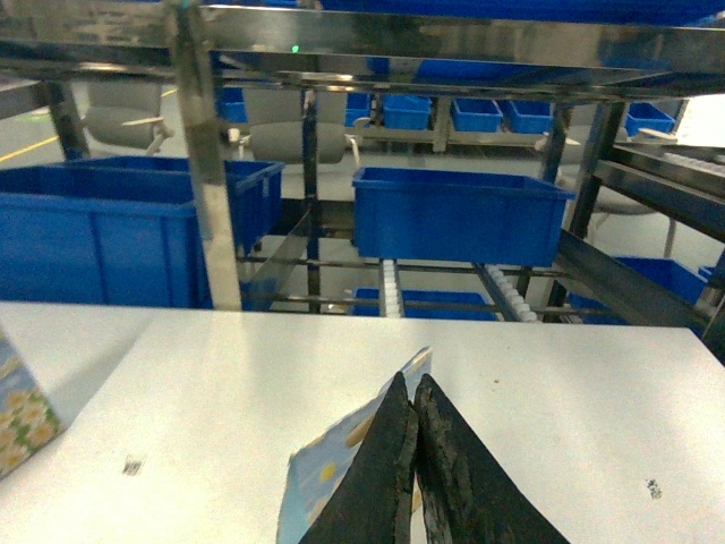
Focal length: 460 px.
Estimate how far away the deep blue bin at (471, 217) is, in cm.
95.6
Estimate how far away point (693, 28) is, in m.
0.429
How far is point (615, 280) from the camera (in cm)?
86.8
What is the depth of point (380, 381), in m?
0.511
